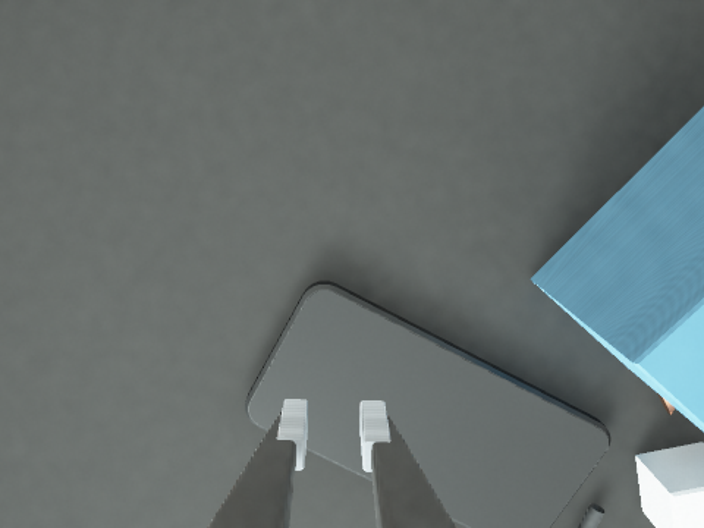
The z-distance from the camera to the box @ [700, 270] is 0.161 m.
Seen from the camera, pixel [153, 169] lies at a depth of 0.220 m.
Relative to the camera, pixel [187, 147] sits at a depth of 0.218 m.
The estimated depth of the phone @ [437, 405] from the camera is 0.239 m.
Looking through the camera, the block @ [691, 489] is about 0.230 m away.
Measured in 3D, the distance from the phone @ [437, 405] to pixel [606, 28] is 0.154 m.
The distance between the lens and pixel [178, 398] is 0.243 m.
